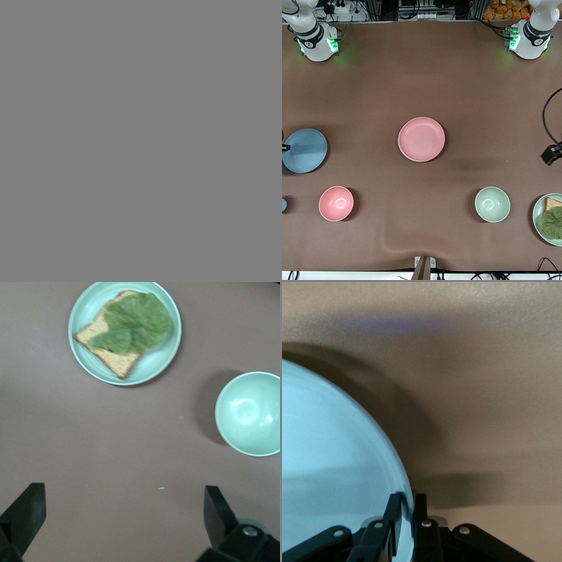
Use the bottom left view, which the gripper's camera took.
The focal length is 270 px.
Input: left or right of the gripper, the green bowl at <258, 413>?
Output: right
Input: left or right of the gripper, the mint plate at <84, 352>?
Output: left
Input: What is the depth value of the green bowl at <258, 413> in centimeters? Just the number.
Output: 46.6
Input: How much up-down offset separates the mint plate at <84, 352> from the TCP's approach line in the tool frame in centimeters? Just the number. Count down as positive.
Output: -11.5
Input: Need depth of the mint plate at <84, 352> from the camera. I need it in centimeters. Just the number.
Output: 49.0
